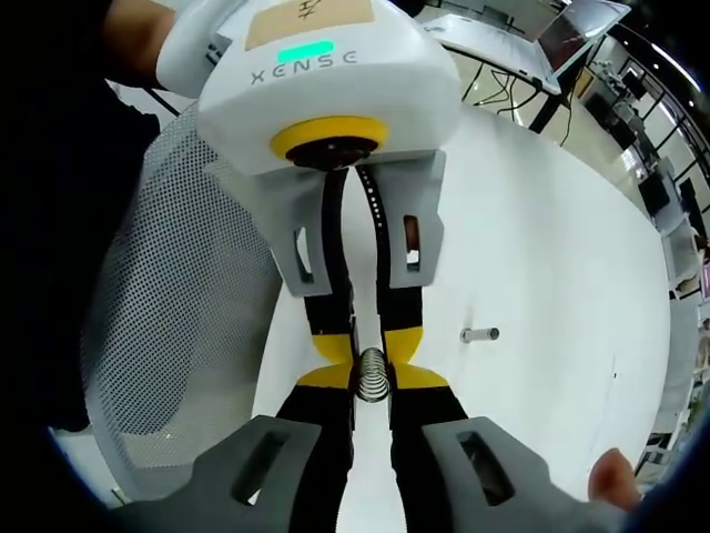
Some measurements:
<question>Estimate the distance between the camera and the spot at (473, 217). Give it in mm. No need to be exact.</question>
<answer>277 mm.</answer>
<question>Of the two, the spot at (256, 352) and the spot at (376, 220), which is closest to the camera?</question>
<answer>Closer: the spot at (376, 220)</answer>
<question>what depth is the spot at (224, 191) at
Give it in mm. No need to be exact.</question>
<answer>Its depth is about 194 mm.</answer>
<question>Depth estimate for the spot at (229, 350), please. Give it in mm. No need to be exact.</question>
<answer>Roughly 219 mm from the viewpoint.</answer>
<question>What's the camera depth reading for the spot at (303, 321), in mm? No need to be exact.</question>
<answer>About 232 mm.</answer>
